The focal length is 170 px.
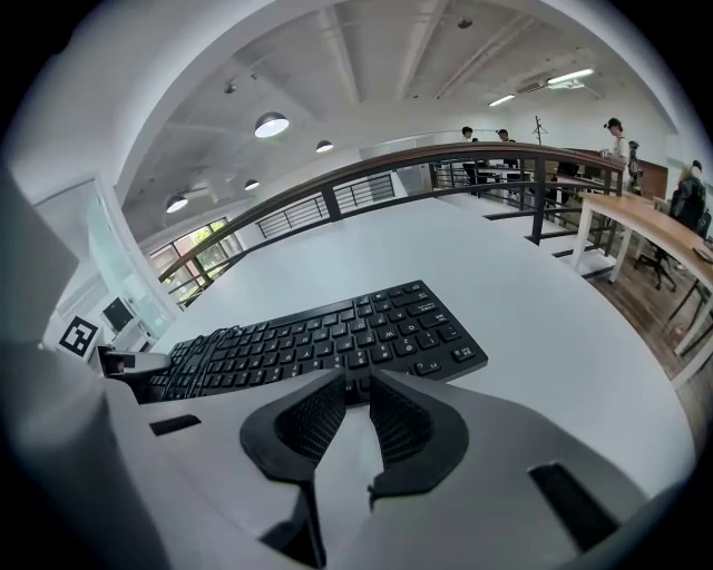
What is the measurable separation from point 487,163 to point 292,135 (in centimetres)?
565.9

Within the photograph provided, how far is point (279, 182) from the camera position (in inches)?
213.33

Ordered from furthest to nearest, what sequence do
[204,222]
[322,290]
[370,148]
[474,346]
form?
[370,148], [204,222], [322,290], [474,346]

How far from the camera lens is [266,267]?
1.588ft

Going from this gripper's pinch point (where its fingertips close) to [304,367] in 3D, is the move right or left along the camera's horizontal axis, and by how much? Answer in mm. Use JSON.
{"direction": "left", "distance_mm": 37}

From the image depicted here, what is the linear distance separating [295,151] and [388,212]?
6.227 m

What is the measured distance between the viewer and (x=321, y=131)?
13.720 ft

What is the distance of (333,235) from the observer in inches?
21.56

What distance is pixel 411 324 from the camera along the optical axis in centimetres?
14.1

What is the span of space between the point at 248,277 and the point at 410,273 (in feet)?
1.527

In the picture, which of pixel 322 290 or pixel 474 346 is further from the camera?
pixel 322 290

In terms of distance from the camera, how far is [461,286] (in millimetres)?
185

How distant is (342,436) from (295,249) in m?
0.539

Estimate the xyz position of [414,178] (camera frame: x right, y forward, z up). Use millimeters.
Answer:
(2048, 5153, 3821)

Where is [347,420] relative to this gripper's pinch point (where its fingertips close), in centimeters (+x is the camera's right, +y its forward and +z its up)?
(0.0, 0.1, -4.7)

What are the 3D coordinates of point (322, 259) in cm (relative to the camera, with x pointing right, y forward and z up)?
(-7.9, 38.4, 6.3)

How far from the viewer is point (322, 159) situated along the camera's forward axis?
523.4 centimetres

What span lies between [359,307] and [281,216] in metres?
7.103

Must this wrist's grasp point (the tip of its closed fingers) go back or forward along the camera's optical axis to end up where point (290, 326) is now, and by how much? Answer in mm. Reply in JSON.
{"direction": "forward", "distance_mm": 81}

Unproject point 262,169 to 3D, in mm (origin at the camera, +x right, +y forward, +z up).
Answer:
(-3282, 4708, 4092)

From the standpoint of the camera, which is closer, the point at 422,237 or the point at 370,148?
the point at 422,237

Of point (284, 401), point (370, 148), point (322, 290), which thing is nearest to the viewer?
point (284, 401)

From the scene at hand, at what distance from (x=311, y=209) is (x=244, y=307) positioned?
657.9 cm

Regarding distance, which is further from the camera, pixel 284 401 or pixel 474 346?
pixel 474 346

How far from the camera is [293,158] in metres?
4.796

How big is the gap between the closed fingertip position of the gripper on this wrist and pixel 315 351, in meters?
0.048

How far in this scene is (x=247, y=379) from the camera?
13.2 centimetres
